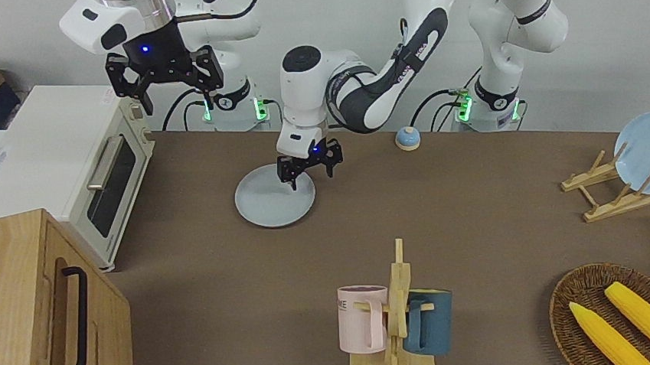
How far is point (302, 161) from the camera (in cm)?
102.9
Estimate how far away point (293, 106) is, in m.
0.88
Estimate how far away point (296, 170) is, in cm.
104.3
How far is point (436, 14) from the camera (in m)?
0.81
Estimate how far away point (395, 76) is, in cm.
83.0
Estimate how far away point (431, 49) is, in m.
0.84
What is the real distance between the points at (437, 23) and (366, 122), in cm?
21.1
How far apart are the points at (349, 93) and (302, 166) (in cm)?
24.5
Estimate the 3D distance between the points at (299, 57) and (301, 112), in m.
0.10
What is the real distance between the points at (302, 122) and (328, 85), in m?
0.09
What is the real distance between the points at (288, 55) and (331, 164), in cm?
30.4
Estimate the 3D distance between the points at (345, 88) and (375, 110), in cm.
6.9
